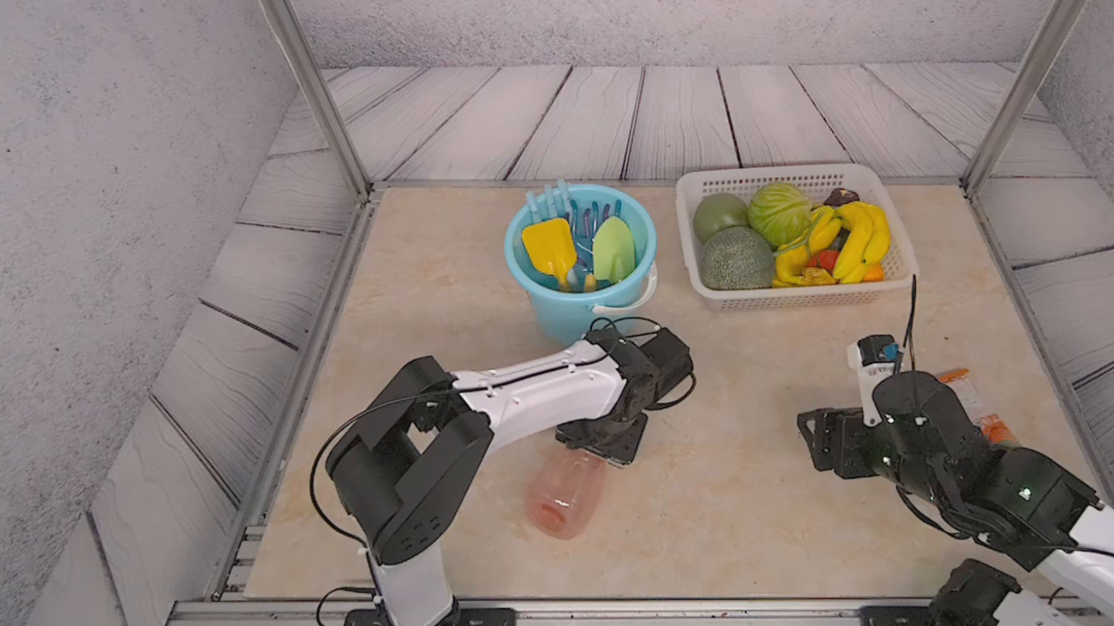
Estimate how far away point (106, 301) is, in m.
0.666
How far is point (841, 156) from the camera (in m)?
1.231
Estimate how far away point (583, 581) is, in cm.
79.5
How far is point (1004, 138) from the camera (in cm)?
115.6
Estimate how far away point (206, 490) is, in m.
0.827
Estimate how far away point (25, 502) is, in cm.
57.9
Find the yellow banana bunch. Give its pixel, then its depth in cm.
(867, 241), 98.8 cm
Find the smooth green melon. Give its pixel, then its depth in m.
(715, 211), 1.090 m
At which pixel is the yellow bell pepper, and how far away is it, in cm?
(791, 261), 104.4 cm
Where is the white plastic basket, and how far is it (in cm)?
(866, 181), 110.4 cm
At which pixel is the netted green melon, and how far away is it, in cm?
(733, 257), 97.3 cm
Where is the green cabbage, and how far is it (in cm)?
(780, 213), 100.7 cm
